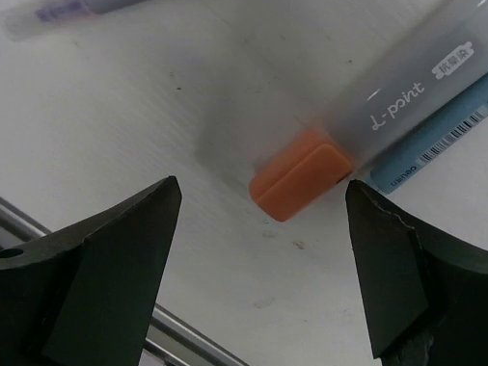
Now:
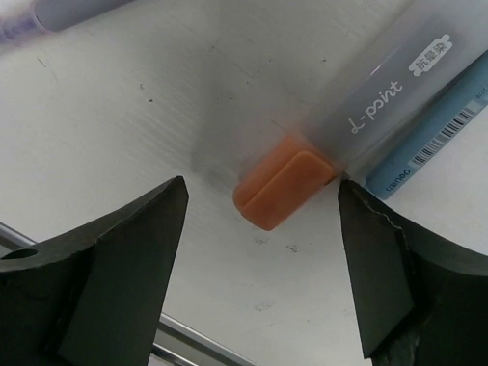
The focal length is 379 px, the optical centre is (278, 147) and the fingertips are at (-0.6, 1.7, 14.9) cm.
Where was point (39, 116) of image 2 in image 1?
[65, 96]
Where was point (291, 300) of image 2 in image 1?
[292, 298]
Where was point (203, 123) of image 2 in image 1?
[227, 114]
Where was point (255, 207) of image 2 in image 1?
[271, 198]
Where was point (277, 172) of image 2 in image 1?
[296, 164]
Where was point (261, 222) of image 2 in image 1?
[276, 213]
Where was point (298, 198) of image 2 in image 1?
[314, 191]
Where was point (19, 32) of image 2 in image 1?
[63, 11]
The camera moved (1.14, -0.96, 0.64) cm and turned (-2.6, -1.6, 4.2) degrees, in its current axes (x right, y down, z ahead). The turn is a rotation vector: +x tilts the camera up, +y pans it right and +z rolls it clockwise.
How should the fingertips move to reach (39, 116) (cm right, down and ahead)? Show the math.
Match in image 1: (65, 96)
Lens distortion: small
With the camera's turn undone = (65, 96) rotated by (2.6, 1.6, -4.2) degrees = (74, 95)
Parallax in x = 74 - 39 = 35 px
Pixels from centre = 74 - 278 = -204 px
Depth = (focal length × move right - pixels from centre × move ahead) / parallax = (379 × 1.14 - (-204) × 0.64) / 35 = (432.06 - (-130.56)) / 35 = 562.62 / 35 = 16.1 cm
Right of the camera = (x - centre x) × depth / focal length = (39 - 278) × 16.1 / 379 = -10.2 cm
Down from the camera = (y - centre y) × depth / focal length = (116 - 147) × 16.1 / 379 = -1.3 cm
From the fingertips = (right, down, depth) - fingertips = (-10.2, -1.3, 16.1) - (-0.6, 1.7, 14.9) = (-9.6, -3.0, 1.2) cm
Between the fingers? no
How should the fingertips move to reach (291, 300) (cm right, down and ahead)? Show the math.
Match in image 1: (292, 298)
Lens distortion: small
With the camera's turn undone = (292, 298) rotated by (2.6, 1.6, -4.2) degrees = (313, 277)
Parallax in y = 277 - 300 = -23 px
Pixels from centre = 277 - 147 = 130 px
Depth = (focal length × move down - pixels from centre × move ahead) / parallax = (379 × (-0.96) - 130 × 0.64) / (-23) = (-363.84 - 83.2) / (-23) = -447.04 / (-23) = 19.4 cm
Right of the camera = (x - centre x) × depth / focal length = (291 - 278) × 19.4 / 379 = 0.7 cm
Down from the camera = (y - centre y) × depth / focal length = (300 - 147) × 19.4 / 379 = 7.8 cm
From the fingertips = (right, down, depth) - fingertips = (0.7, 7.8, 19.4) - (-0.6, 1.7, 14.9) = (1.3, 6.1, 4.5) cm
Between the fingers? no
